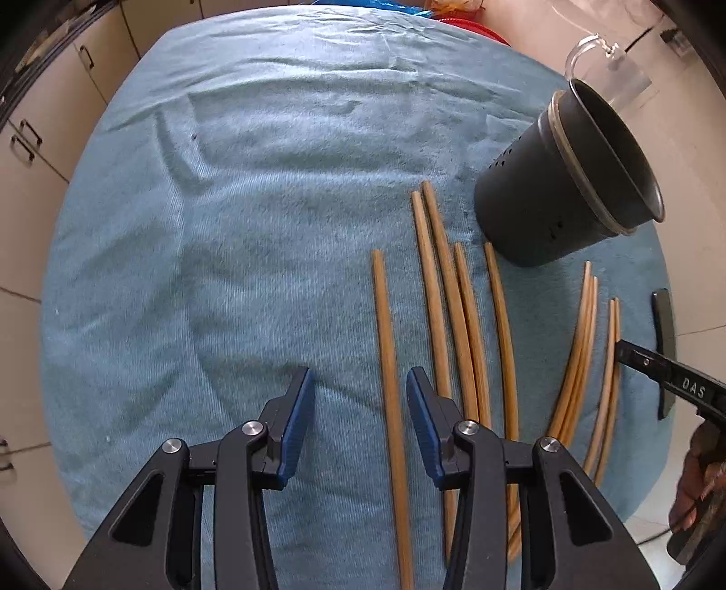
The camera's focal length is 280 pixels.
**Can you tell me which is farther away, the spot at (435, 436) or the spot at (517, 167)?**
spot at (517, 167)

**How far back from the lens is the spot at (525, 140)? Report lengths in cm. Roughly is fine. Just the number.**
11

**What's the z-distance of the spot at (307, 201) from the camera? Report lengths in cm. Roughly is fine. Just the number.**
14

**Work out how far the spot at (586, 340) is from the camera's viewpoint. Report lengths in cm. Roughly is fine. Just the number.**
16

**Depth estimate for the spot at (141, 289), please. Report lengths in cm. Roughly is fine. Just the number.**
12

